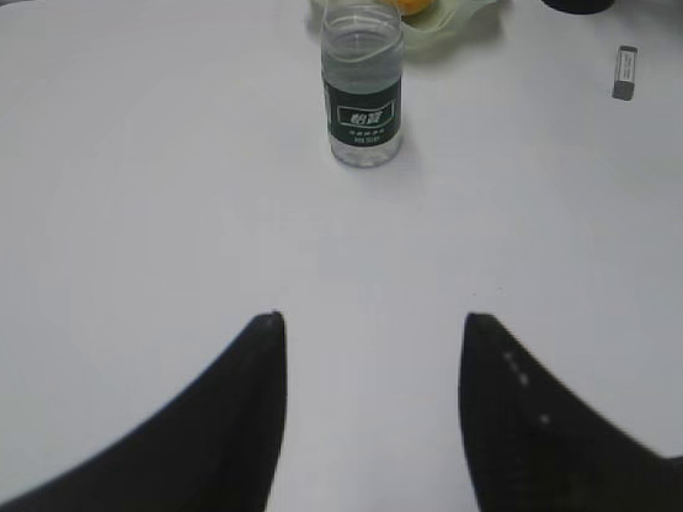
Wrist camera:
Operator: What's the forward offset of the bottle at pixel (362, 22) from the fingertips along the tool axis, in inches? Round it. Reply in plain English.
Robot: The fingertips would draw even with the bottle at pixel (362, 22) after a forward move of 12 inches.
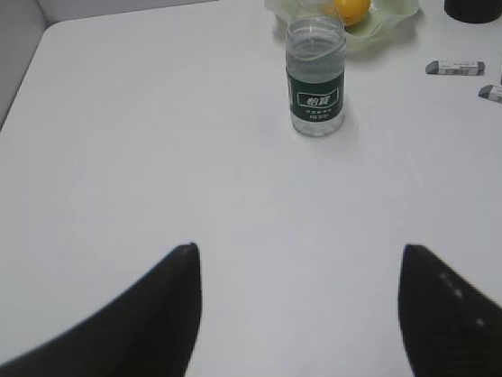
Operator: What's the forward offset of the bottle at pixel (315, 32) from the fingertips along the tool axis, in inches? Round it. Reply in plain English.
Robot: The fingertips would draw even with the bottle at pixel (315, 32) after a forward move of 12 inches.
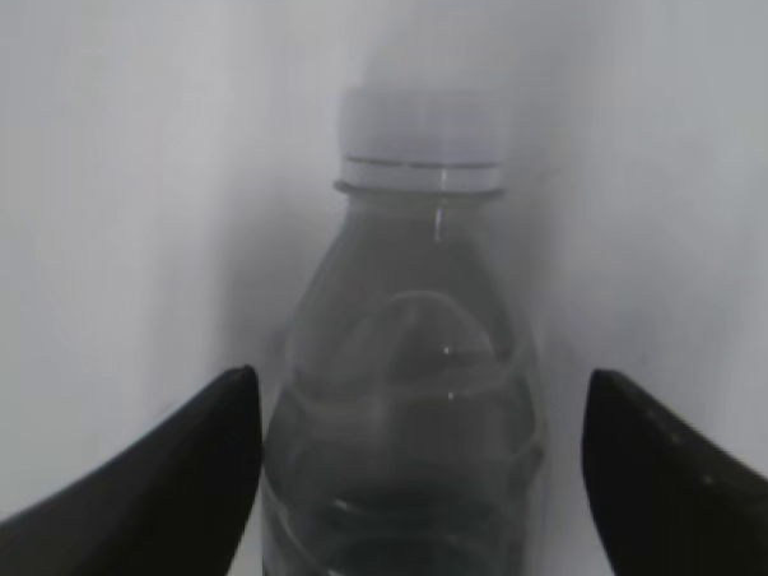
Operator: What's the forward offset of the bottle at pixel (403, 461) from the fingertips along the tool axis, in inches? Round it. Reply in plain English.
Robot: The fingertips would draw even with the bottle at pixel (403, 461) after a forward move of 1 inch.
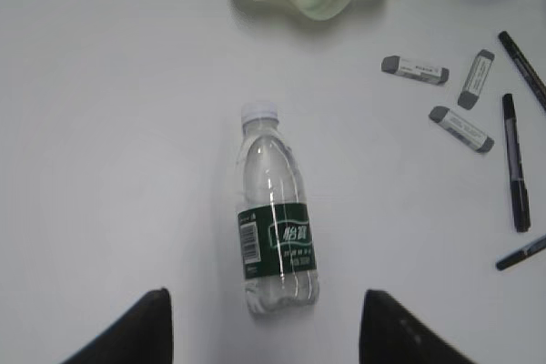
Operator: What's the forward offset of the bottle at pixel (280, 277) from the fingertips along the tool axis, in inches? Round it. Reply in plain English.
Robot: The fingertips would draw even with the bottle at pixel (280, 277) after a forward move of 8 inches.
